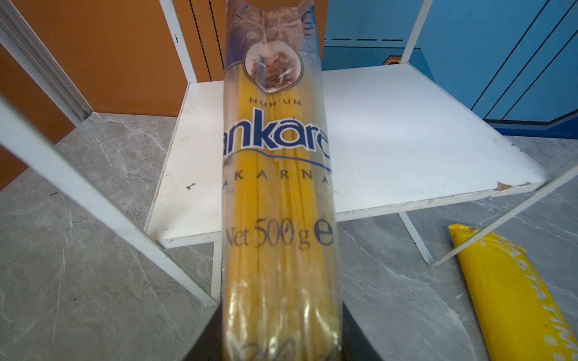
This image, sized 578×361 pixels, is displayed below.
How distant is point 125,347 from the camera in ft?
0.736

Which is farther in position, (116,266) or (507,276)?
(116,266)

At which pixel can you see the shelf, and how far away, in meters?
(407, 140), 0.177 meters

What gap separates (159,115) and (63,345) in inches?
17.97

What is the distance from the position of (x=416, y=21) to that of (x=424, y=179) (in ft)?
0.678

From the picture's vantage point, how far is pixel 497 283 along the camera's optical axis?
22.8 centimetres

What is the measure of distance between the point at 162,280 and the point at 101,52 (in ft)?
1.553

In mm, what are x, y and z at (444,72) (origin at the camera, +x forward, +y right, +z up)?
(386, 311, 186)

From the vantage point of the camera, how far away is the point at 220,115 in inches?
8.18

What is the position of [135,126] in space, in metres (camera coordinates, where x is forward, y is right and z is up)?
(0.479, -0.344, 0.112)

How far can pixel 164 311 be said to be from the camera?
245 mm

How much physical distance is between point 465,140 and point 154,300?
37.0cm

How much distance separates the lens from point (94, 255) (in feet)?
0.951

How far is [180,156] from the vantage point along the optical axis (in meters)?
0.172

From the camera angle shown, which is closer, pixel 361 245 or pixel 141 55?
pixel 361 245

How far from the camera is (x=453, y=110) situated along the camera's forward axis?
20.4 centimetres

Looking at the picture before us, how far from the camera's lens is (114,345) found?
0.226m
